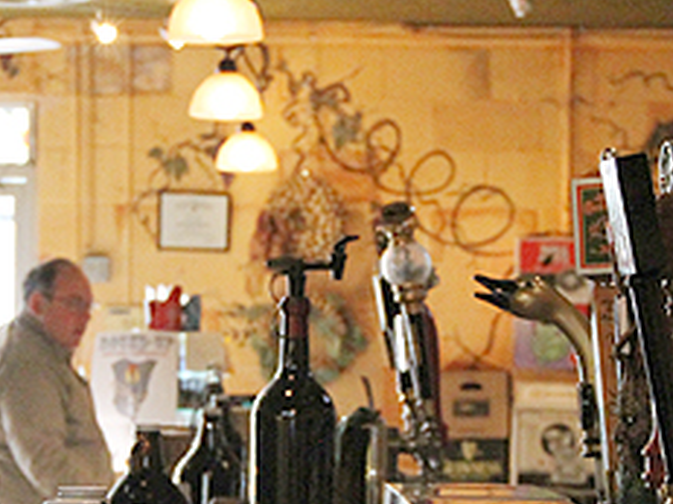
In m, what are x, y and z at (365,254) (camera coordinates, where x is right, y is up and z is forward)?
(0.15, -0.02, 8.98)

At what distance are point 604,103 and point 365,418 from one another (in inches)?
267

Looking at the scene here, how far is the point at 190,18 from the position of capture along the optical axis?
12.8 ft

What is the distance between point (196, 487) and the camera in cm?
294

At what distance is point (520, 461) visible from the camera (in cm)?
827

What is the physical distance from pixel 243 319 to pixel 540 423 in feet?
5.47

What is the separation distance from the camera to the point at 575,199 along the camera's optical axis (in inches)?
57.3

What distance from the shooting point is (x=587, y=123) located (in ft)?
29.5

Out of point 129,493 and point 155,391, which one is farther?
point 155,391

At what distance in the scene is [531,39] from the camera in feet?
29.3

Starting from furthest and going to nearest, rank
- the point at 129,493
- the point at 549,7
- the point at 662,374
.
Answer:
the point at 549,7 > the point at 129,493 > the point at 662,374

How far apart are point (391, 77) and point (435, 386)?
22.1 feet

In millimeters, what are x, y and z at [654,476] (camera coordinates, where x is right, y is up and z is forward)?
(250, -177, 1354)

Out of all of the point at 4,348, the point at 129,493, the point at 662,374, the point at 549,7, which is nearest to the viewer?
the point at 662,374

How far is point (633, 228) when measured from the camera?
50.2 inches

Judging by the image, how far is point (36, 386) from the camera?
18.7ft

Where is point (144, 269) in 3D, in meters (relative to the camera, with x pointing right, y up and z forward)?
(-1.00, -0.09, 8.94)

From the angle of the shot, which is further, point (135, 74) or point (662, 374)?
point (135, 74)

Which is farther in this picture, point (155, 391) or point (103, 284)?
point (103, 284)

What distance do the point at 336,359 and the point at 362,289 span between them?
0.39 metres

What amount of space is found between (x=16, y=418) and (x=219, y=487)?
277 centimetres

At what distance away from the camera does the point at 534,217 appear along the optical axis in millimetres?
8975

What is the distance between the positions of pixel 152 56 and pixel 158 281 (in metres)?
1.16
